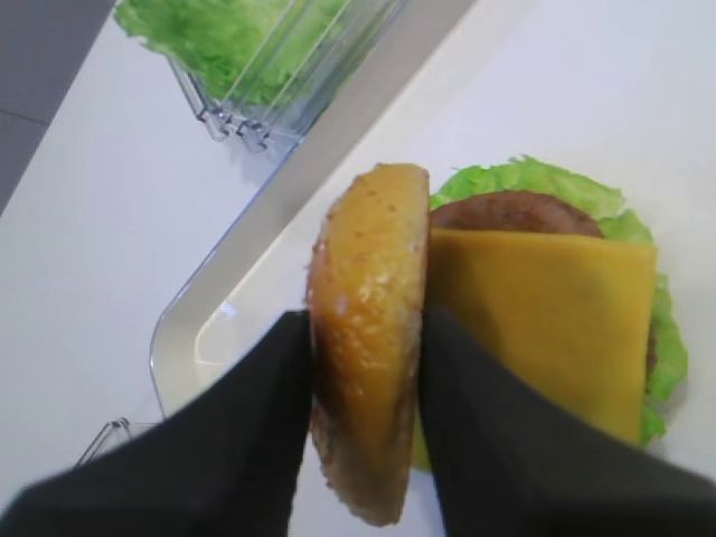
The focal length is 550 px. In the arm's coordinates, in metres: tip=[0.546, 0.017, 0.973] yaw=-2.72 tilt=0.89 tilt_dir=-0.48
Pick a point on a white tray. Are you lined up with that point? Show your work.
White tray: pixel (191, 348)
Where the gripper would land if it went straight down: (363, 369)
Gap right in the picture ≈ -0.225 m
Gap up in the picture ≈ 0.026 m
Picture right, in the arm's axes = (cos(yaw), sin(yaw)) = (cos(-2.72), sin(-2.72)) = (-0.912, -0.409)
Picture up, in the arm's axes = (-sin(yaw), cos(yaw)) = (0.409, -0.912)
Move = gap right * picture right + gap up * picture up = -0.225 * (-0.912, -0.409) + 0.026 * (0.409, -0.912) = (0.216, 0.068) m
Target = tip + move = (0.546, 0.017) + (0.216, 0.068) = (0.762, 0.085) m
Distance to move = sqrt(0.216^2 + 0.068^2) = 0.226 m
Lined up (within 0.02 m)? 0.226 >= 0.02, so no
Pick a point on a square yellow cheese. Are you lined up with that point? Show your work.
Square yellow cheese: pixel (548, 319)
Where the gripper would land if it went straight down: (363, 369)
Gap right in the picture ≈ 0.021 m
Gap up in the picture ≈ 0.016 m
Picture right, in the arm's axes = (cos(yaw), sin(yaw)) = (cos(-2.72), sin(-2.72)) = (-0.912, -0.409)
Picture up, in the arm's axes = (-sin(yaw), cos(yaw)) = (0.409, -0.912)
Move = gap right * picture right + gap up * picture up = 0.021 * (-0.912, -0.409) + 0.016 * (0.409, -0.912) = (-0.013, -0.023) m
Target = tip + move = (0.546, 0.017) + (-0.013, -0.023) = (0.533, -0.006) m
Distance to move = sqrt((-0.013)^2 + (-0.023)^2) = 0.026 m
Lined up (within 0.02 m)? 0.026 >= 0.02, so no
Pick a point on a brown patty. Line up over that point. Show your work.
Brown patty: pixel (509, 212)
Where the gripper would land if it went straight down: (363, 369)
Gap right in the picture ≈ 0.014 m
Gap up in the picture ≈ 0.050 m
Picture right, in the arm's axes = (cos(yaw), sin(yaw)) = (cos(-2.72), sin(-2.72)) = (-0.912, -0.409)
Picture up, in the arm's axes = (-sin(yaw), cos(yaw)) = (0.409, -0.912)
Move = gap right * picture right + gap up * picture up = 0.014 * (-0.912, -0.409) + 0.050 * (0.409, -0.912) = (0.008, -0.051) m
Target = tip + move = (0.546, 0.017) + (0.008, -0.051) = (0.554, -0.034) m
Distance to move = sqrt(0.008^2 + (-0.051)^2) = 0.052 m
Lined up to begin with (within 0.02 m)? 0.052 >= 0.02, so no
